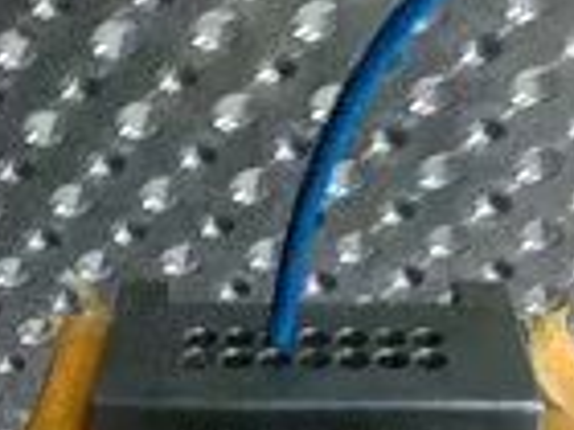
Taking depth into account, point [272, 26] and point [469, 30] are 38mm apart.
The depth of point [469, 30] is 234mm.
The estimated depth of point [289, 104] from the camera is 248mm.
